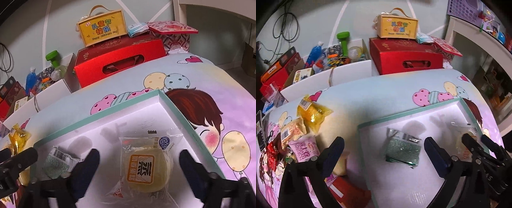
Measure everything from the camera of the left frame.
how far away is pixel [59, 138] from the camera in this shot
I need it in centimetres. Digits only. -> 21.2
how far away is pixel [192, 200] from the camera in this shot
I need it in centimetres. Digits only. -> 9.8
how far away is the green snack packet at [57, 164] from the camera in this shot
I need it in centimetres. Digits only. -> 15.4
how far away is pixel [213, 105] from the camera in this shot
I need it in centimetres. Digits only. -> 18.0
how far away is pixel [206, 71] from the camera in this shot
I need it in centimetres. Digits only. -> 25.5
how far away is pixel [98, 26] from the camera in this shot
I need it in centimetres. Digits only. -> 44.6
